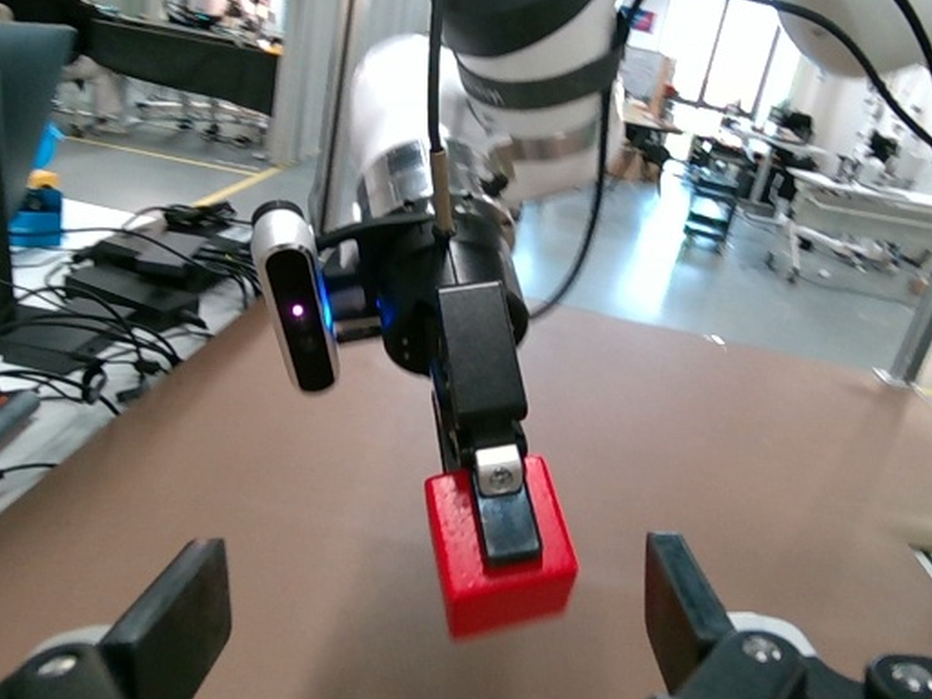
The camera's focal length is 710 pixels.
To center the gripper on the red block seen at (506, 599), go left or right?
Right
What is the forward (approach-axis) distance from the jaw tips to the red block seen at (506, 599) in millimeters?
About 132 millimeters
How far is the red block seen at (506, 599) displaced vertically from the end effector's aim, in the end effector frame in millimeters?
Down: 87 millimeters
